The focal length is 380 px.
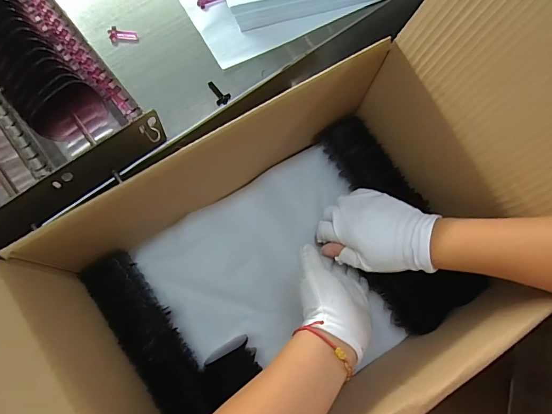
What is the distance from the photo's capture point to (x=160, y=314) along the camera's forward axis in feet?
1.36

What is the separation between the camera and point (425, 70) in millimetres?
374

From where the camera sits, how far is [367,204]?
1.373 ft

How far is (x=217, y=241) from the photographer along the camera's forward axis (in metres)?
0.47

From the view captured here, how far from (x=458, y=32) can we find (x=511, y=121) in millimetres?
91

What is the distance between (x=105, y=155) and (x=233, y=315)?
0.775 ft

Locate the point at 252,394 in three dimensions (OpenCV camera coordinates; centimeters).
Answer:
(-1.7, 13.7, 27.1)

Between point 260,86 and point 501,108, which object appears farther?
point 260,86

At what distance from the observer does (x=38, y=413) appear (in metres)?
0.37

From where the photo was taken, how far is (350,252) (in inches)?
16.22

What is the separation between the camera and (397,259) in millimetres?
387

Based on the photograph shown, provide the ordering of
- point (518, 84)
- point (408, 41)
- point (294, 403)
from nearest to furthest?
1. point (294, 403)
2. point (518, 84)
3. point (408, 41)

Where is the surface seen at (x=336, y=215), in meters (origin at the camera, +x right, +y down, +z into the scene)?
(0.067, 0.010, 0.425)

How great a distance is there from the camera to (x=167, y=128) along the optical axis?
0.39 metres

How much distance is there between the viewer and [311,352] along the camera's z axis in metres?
0.30

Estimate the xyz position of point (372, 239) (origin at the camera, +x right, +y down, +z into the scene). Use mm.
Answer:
(101, 34, 396)

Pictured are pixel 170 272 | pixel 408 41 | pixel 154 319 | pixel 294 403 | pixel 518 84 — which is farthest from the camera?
pixel 170 272

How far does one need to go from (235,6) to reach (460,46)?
0.23 metres

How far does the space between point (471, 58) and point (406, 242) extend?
176mm

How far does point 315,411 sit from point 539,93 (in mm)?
311

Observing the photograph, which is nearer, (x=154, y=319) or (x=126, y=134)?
(x=126, y=134)

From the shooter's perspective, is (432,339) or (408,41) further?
(432,339)

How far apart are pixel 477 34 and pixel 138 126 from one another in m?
0.30
